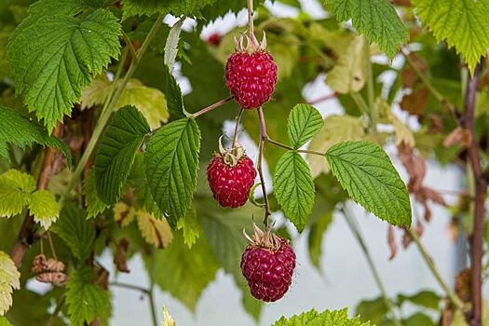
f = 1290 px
I want the one farther from the camera, the green leaf located at <61, 60> or the yellowing leaf located at <129, 98>.
yellowing leaf
Looking at the picture, what's the actual width of the green leaf located at <61, 60>, in centimeters?
4.5
I'd like to know the width of the ripe red raspberry located at <268, 265>. Use centimeters.
2.0
How much jaw opening does the fruiting branch located at <259, 163> require, in centimeters?
0.2
